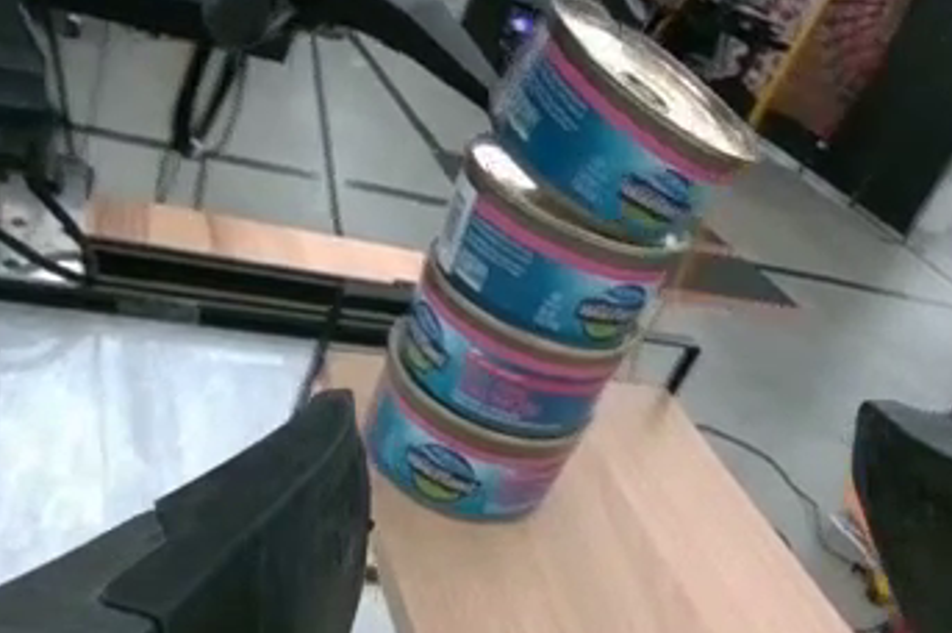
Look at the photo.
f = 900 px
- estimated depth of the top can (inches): 10.7
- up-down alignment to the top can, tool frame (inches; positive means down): -0.3
